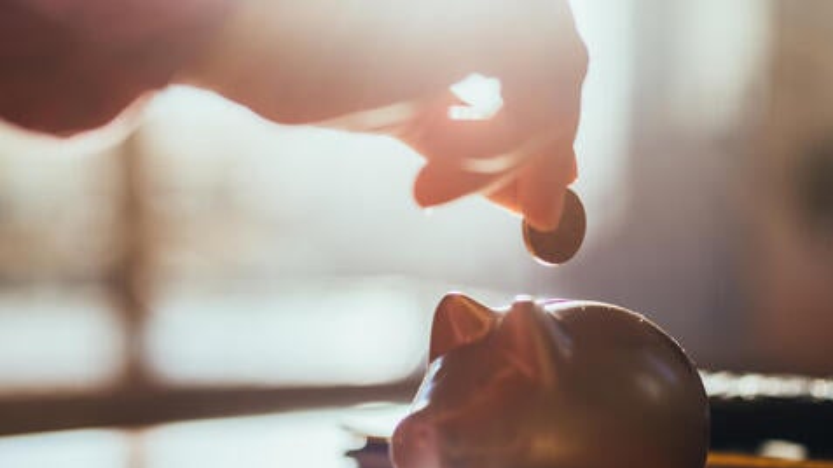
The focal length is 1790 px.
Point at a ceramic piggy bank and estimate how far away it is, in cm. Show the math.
Position in the image: (552, 430)
Opposite edges: (409, 416), (706, 447)
Size in pixels = sqrt((706 - 409)**2 + (447 - 416)**2) = 299 px
Physical size ~ 8.6 cm
Depth = focal length * physical size / size in pixels = 1790 * 8.6 / 299 = 51.5 cm
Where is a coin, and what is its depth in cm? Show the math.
Position in the image: (559, 234)
Opposite edges: (535, 257), (584, 208)
Size in pixels = sqrt((584 - 535)**2 + (257 - 208)**2) = 69 px
Physical size ~ 2.2 cm
Depth = focal length * physical size / size in pixels = 1790 * 2.2 / 69 = 57.1 cm
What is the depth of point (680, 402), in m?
0.529
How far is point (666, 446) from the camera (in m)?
0.522
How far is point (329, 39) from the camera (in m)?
0.493
